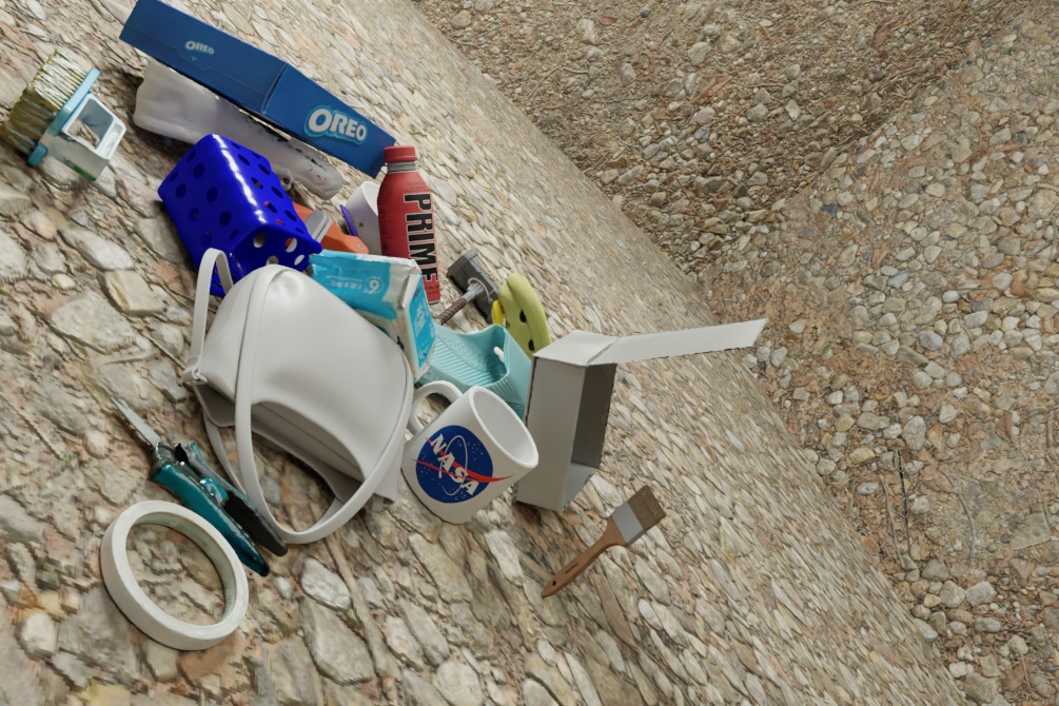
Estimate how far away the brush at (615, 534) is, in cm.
90.1
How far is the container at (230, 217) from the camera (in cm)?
83.3
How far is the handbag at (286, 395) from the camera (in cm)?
72.7
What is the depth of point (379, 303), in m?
0.82
